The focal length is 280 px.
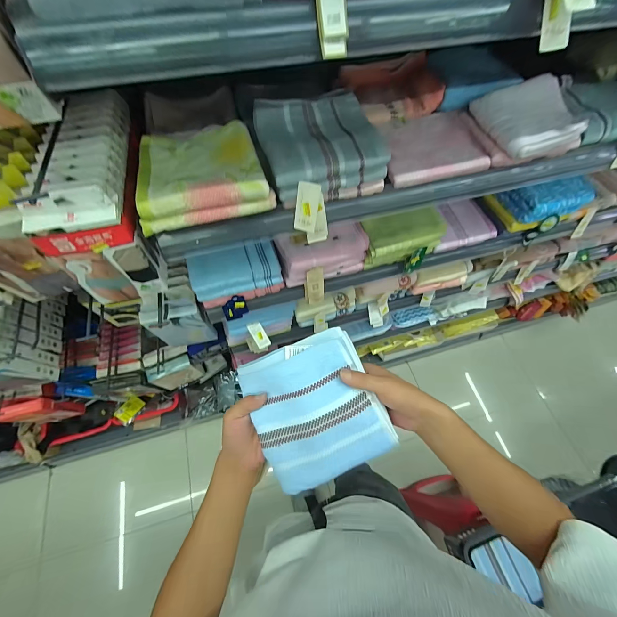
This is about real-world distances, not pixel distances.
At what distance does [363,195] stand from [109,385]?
84.7cm

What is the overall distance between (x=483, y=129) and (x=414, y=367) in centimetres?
203.4

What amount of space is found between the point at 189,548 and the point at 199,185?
18.43 inches

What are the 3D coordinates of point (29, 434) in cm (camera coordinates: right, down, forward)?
(-114.7, 51.6, 116.6)

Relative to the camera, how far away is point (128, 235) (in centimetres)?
41.0

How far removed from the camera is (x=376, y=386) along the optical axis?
1.154 feet

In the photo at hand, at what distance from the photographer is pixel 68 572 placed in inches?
52.27

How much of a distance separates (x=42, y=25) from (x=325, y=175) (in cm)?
31.4

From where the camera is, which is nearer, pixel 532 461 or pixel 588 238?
pixel 588 238

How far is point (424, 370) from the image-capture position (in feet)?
7.43

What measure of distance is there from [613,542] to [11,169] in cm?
84.8

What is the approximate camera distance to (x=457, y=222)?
2.534ft

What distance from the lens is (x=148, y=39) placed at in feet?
0.83

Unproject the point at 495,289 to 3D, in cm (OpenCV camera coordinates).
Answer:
(84.8, -8.6, 128.6)

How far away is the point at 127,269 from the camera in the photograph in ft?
1.49

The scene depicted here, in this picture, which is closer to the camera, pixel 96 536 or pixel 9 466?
pixel 9 466

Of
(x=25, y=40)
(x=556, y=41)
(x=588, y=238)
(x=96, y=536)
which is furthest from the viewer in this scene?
(x=96, y=536)

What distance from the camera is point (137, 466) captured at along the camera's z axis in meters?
1.52

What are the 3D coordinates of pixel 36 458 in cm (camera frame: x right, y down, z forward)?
(-113.5, 62.6, 118.3)

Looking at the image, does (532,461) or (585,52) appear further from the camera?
(532,461)

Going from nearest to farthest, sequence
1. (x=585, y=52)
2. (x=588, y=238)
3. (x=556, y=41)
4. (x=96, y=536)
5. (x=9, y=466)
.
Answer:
(x=556, y=41)
(x=585, y=52)
(x=588, y=238)
(x=9, y=466)
(x=96, y=536)

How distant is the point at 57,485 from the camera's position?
1328mm

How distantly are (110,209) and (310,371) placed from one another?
34.3cm
